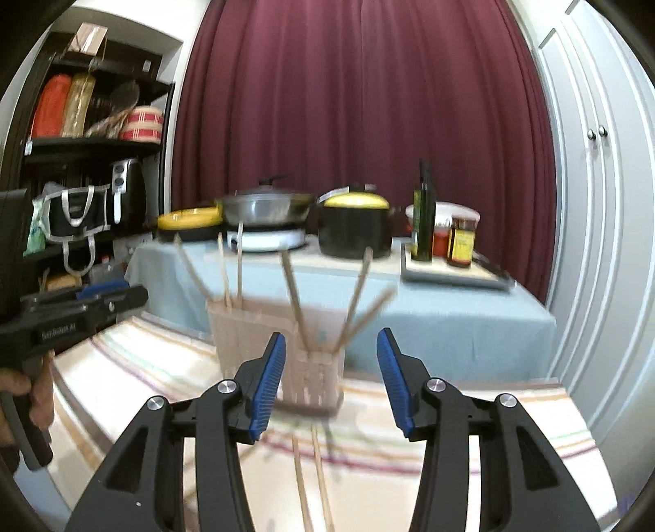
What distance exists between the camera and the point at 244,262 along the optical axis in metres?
0.669

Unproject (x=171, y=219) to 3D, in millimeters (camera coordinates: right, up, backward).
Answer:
(-545, 196, -717)

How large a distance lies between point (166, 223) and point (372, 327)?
28.90 inches

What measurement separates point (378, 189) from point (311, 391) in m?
0.850

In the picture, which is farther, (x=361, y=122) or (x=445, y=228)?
(x=361, y=122)

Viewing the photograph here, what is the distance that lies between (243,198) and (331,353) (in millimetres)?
514

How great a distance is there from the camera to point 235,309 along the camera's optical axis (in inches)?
13.90

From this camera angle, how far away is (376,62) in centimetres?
75.8

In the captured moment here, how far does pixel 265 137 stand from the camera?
1.013m

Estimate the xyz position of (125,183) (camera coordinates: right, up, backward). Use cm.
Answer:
(-87.1, 39.4, -74.2)

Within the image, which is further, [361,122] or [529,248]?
[361,122]

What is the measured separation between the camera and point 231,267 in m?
0.650

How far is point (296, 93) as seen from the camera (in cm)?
91.6

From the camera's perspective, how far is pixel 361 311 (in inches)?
19.85

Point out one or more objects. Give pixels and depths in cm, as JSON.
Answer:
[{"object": "beige slotted utensil basket", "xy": [254, 339], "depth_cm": 29.1}]

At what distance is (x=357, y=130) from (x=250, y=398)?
1.071 meters

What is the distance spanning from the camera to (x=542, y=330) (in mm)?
391

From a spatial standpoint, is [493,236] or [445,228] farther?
[493,236]
